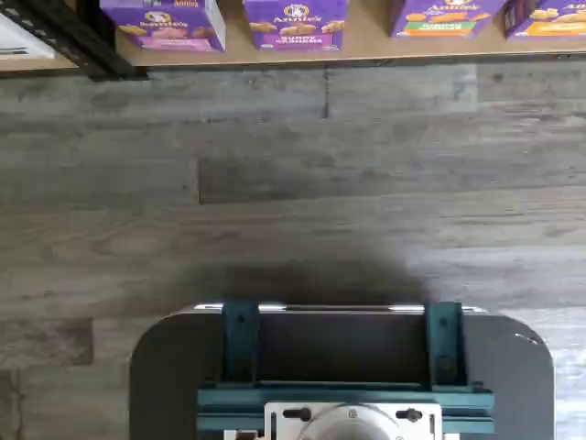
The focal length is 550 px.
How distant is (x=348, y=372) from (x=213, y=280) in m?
0.39

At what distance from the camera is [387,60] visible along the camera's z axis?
3.096 feet

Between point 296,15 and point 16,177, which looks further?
point 16,177

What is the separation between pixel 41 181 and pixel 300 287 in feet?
1.65

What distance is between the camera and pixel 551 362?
0.68 meters

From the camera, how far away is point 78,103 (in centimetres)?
100.2

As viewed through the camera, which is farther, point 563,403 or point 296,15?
point 563,403

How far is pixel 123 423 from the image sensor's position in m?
0.99

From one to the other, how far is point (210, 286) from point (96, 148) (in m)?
0.32

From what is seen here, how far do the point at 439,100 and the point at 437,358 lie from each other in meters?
0.52

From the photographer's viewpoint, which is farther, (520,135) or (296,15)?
(520,135)

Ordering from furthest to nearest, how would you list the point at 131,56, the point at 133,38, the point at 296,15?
the point at 131,56, the point at 133,38, the point at 296,15

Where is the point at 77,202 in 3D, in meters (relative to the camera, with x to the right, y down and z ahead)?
(-0.402, -0.050, 0.999)

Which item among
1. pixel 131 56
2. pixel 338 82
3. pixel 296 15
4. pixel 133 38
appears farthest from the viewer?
pixel 338 82

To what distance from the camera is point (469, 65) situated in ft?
3.23

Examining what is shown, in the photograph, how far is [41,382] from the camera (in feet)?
3.27

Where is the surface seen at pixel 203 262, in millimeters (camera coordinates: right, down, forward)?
(-175, 59, 991)

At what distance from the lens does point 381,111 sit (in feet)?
3.23

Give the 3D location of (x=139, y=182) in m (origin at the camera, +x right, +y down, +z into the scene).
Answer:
(-0.291, -0.085, 0.997)

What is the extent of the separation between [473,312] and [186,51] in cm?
60.7

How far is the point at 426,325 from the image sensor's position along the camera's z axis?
648 mm

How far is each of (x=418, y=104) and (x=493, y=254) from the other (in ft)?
0.97

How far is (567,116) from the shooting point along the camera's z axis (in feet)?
3.21
